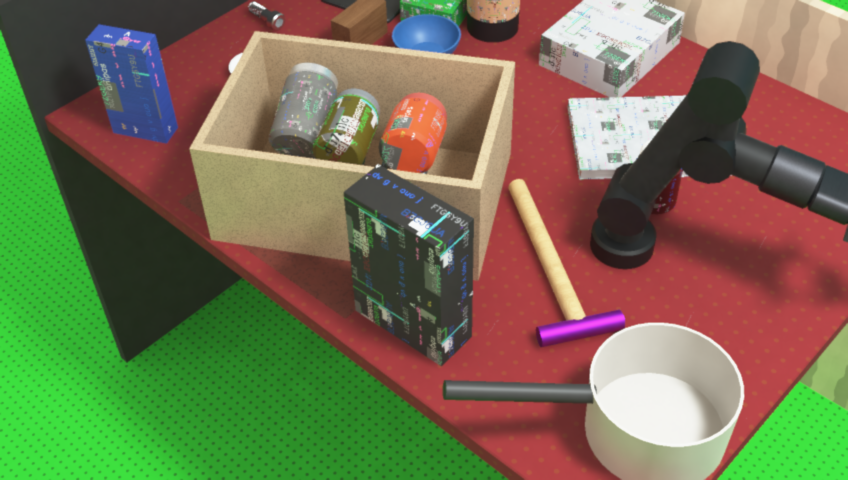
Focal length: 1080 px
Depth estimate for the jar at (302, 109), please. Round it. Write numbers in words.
One hundred forty-six centimetres
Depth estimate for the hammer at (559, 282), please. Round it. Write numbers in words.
One hundred forty-one centimetres
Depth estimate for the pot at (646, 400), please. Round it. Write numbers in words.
One hundred thirty-one centimetres
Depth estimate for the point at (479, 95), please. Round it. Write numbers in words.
One hundred fifty-four centimetres
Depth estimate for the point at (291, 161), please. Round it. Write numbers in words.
One hundred thirty-seven centimetres
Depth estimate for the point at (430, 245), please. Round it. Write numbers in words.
One hundred twenty centimetres
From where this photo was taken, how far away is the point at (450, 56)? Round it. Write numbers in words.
One hundred fifty-one centimetres
